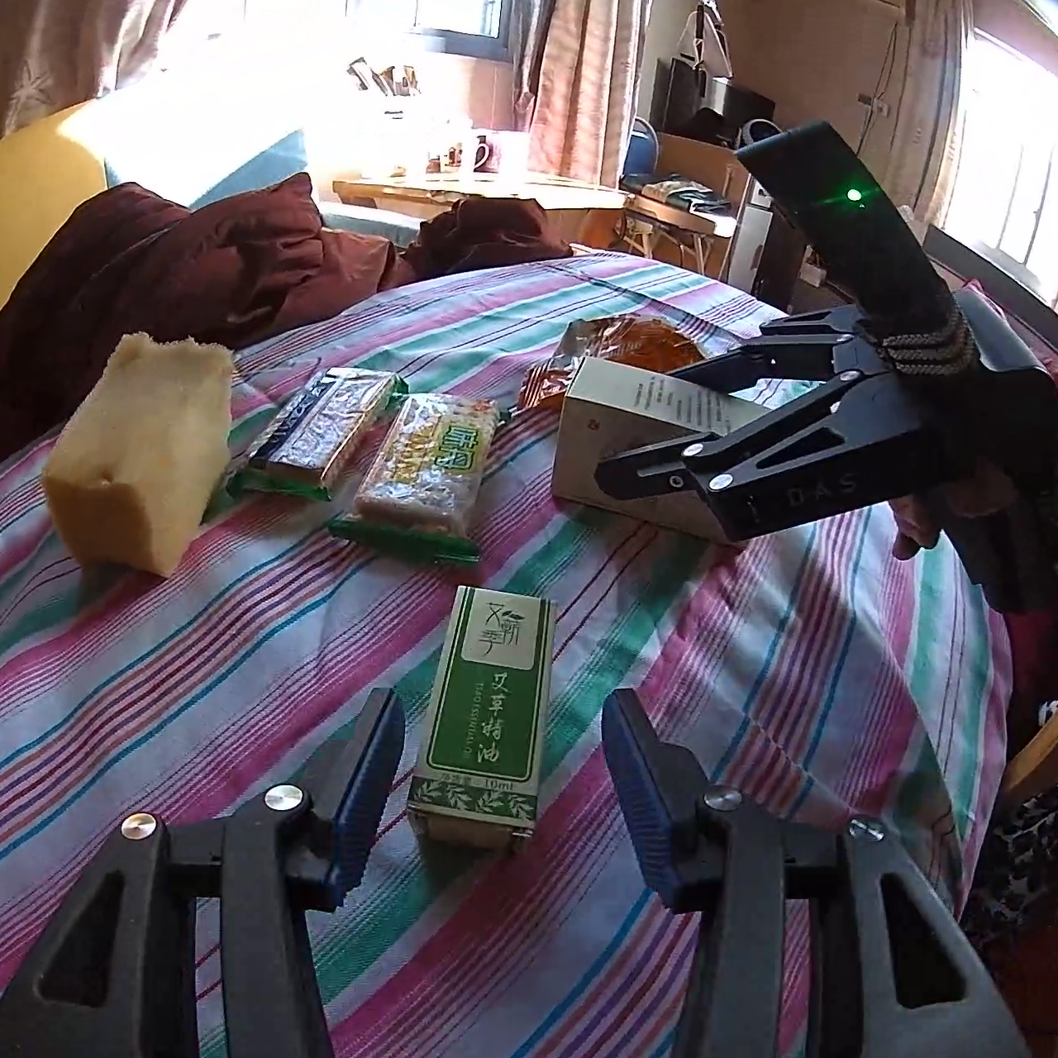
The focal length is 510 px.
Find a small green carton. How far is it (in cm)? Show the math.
Position in the image: (482, 738)
Endpoints: (428, 709), (544, 728)
Size in pixels = sqrt((544 - 428)^2 + (728 - 709)^2) = 118 px
Actual size ≈ 3.0 cm
Depth = focal length * actual size / size in pixels = 510 * 3.0 / 118 = 13.0 cm
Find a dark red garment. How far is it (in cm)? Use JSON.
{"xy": [234, 272], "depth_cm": 26.3}
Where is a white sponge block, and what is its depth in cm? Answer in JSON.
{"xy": [133, 469], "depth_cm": 14.2}
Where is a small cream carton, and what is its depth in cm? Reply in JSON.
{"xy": [616, 406], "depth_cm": 19.5}
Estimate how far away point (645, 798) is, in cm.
8.4
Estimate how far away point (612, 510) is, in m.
0.228
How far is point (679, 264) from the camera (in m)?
1.527
